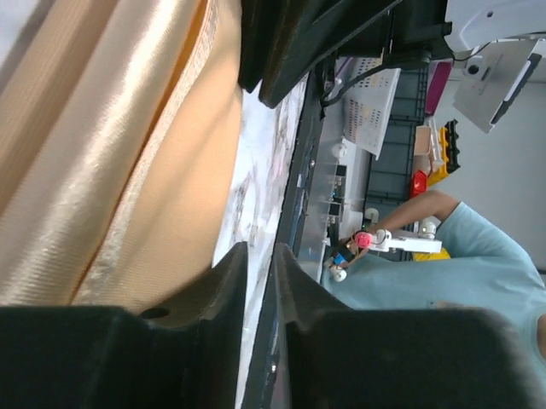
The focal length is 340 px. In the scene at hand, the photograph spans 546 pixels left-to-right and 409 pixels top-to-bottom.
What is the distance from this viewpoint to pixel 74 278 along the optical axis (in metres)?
0.071

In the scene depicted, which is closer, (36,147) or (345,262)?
(36,147)

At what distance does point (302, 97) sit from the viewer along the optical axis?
1.073ft

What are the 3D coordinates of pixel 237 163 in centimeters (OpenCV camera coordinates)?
(-2.0, -2.4, 17.8)

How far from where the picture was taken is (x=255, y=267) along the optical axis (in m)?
0.247

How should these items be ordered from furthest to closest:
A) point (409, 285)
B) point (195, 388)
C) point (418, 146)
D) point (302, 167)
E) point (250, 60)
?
point (418, 146) > point (409, 285) > point (302, 167) > point (250, 60) > point (195, 388)

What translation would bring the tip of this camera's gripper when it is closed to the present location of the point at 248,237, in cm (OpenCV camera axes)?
(-1.1, 0.0, 6.9)

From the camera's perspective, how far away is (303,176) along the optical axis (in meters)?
0.393

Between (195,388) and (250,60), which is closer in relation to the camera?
(195,388)

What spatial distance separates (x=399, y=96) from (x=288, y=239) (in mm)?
2559

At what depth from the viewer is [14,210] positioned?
62 millimetres

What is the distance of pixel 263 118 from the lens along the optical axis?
0.211 metres

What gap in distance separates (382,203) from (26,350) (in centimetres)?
245.7

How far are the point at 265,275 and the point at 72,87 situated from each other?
23.1cm

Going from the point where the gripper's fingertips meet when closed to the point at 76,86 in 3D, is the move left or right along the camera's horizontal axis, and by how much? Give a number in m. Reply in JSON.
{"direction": "left", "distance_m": 0.035}

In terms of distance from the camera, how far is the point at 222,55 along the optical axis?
0.377 ft

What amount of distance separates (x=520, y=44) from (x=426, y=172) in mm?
1711

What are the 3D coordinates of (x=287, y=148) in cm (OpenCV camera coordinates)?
(1.0, -5.2, 29.2)

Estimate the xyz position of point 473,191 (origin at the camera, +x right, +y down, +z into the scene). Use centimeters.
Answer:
(146.5, -12.8, 245.4)

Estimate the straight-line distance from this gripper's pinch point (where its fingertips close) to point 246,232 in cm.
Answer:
6.2

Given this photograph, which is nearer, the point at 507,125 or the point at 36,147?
the point at 36,147

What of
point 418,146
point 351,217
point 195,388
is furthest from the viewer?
point 418,146

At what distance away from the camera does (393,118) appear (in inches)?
99.43

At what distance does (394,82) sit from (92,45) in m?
0.750

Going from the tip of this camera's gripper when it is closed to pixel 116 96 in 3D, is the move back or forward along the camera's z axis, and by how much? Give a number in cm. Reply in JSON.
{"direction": "back", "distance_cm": 7.6}

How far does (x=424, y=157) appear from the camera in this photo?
2.359m

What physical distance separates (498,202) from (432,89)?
38.20 inches
